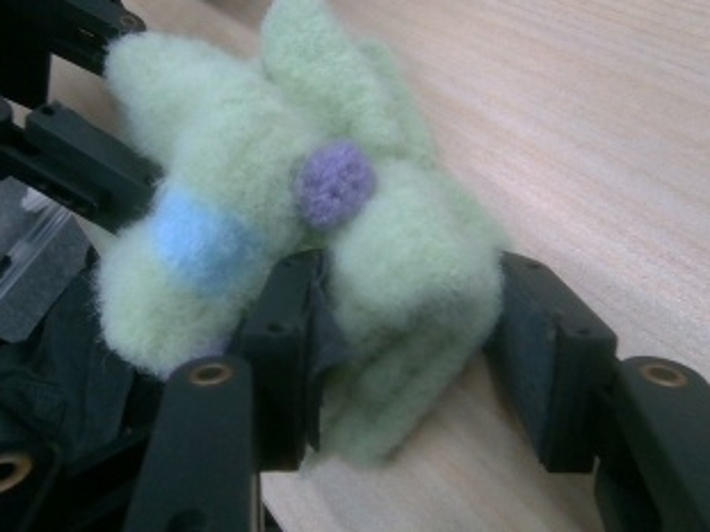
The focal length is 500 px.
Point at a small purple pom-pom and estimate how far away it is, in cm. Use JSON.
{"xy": [334, 181], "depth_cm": 8.8}
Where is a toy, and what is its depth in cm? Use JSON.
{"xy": [284, 138], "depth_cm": 9.0}
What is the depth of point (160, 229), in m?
0.085
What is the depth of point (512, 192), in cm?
12.1
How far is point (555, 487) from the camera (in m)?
0.094
